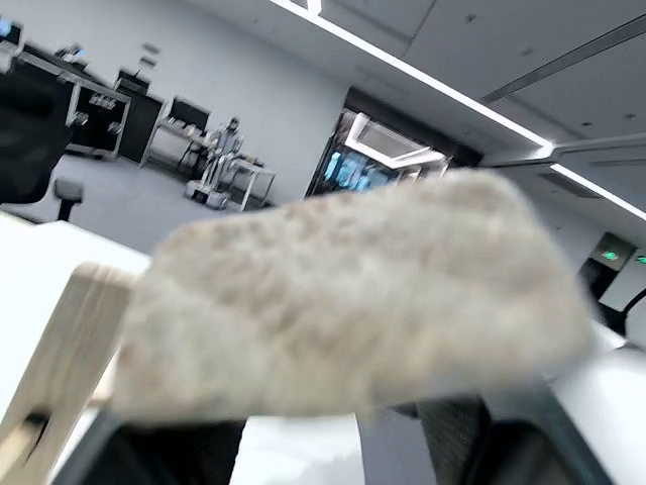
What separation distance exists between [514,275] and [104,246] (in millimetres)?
786

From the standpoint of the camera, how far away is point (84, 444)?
0.05 meters

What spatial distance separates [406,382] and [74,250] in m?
0.74

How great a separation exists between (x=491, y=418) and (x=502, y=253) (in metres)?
0.03

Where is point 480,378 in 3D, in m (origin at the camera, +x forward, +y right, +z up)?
(0.051, 0.025, -0.019)

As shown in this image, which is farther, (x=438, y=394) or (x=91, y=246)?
(x=91, y=246)

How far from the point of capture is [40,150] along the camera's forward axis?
4.259 ft

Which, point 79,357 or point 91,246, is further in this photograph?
point 91,246

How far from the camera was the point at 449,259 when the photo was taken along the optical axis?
0.198 feet

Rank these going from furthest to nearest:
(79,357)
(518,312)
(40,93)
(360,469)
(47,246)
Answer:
(40,93) → (47,246) → (360,469) → (79,357) → (518,312)

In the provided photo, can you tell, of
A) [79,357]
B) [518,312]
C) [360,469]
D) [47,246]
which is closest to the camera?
[518,312]

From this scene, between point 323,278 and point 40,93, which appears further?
point 40,93

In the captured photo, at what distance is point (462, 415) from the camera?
0.06m

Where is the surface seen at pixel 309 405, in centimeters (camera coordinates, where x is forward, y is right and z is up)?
(5.1, -0.3, -2.4)

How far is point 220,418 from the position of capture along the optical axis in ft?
0.17

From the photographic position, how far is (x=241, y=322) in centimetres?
5.8

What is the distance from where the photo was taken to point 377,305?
0.06m

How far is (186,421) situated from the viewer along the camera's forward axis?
0.170 ft

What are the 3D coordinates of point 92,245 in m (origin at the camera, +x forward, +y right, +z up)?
(0.633, -0.489, 0.040)

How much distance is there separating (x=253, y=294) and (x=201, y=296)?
1.1cm

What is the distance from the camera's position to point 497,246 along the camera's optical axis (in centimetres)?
5.8

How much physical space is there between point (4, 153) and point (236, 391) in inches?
70.38

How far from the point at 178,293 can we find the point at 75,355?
13.8 centimetres
